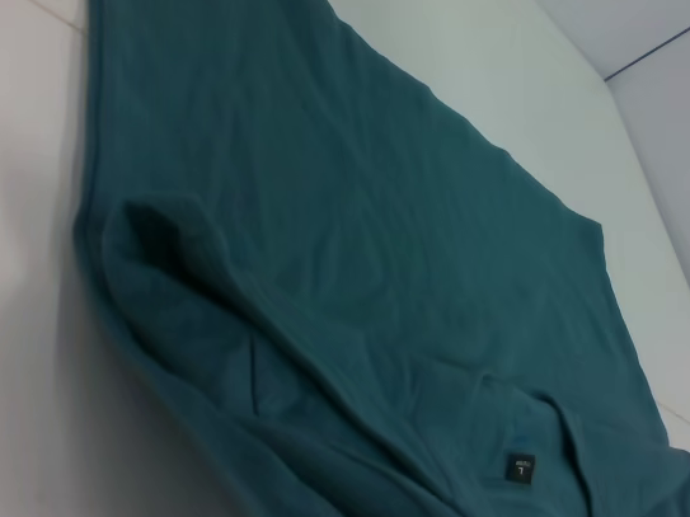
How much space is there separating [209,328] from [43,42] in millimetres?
120

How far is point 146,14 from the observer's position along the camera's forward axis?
33.4 cm

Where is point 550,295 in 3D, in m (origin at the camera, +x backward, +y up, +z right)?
(-0.556, -0.026, 0.146)

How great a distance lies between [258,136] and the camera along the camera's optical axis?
0.36 meters

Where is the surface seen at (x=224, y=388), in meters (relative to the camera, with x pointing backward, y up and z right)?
(-0.262, -0.044, -0.041)

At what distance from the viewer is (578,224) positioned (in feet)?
2.26

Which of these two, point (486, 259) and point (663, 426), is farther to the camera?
point (663, 426)

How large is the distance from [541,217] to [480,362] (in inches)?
9.08

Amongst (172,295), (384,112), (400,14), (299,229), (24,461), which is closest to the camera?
(24,461)

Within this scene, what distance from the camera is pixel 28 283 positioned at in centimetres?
23.0

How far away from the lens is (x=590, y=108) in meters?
0.97

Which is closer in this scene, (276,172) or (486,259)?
(276,172)

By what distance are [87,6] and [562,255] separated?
425 mm

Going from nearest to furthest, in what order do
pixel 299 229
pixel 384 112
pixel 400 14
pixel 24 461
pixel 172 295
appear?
1. pixel 24 461
2. pixel 172 295
3. pixel 299 229
4. pixel 384 112
5. pixel 400 14

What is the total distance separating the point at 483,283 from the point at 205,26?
22.6 centimetres

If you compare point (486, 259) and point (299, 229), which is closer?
point (299, 229)

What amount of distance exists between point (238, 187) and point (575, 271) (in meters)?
0.38

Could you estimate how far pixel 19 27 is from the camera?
0.903 ft

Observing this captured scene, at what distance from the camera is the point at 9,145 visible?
24.7 cm

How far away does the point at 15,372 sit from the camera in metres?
0.21

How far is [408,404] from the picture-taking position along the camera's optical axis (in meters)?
0.34

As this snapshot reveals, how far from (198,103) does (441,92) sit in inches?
11.39

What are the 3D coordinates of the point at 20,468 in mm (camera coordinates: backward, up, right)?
(-203, -55, -85)
